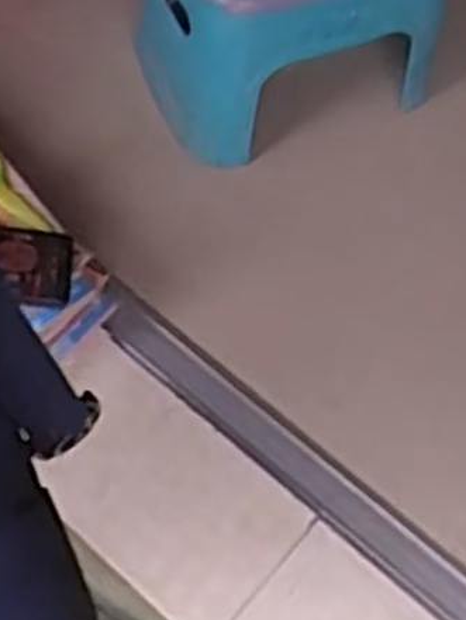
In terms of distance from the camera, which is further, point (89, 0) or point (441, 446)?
point (441, 446)

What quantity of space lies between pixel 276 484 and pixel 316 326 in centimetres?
48.0

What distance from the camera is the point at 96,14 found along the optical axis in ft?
4.02

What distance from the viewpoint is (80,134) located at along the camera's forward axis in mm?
1306

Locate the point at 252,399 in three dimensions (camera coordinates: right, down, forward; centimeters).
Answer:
(1.9, 9.1, 110.3)

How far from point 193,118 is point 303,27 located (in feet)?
0.65

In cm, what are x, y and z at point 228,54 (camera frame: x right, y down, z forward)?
(-0.4, -26.4, 109.5)

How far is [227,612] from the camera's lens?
38.77 inches

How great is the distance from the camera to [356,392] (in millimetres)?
1483

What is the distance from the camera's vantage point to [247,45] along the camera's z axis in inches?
42.25

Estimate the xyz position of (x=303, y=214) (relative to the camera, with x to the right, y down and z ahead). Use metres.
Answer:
(0.089, -0.123, 1.376)

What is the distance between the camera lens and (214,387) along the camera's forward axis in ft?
3.59

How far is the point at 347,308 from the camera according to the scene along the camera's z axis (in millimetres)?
1476

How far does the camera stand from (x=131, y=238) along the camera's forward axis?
1.31 meters

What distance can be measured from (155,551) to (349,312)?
57.2 centimetres

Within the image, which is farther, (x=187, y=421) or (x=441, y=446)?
(x=441, y=446)

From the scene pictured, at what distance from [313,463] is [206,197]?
35.4cm

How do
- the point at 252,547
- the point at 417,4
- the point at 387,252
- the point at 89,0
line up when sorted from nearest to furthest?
1. the point at 252,547
2. the point at 417,4
3. the point at 89,0
4. the point at 387,252

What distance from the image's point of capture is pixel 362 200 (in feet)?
4.57

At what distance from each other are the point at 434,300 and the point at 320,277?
0.16 metres

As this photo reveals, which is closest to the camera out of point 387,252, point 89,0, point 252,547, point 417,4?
point 252,547

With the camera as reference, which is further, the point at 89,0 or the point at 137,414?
the point at 89,0

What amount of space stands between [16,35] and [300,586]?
738 millimetres
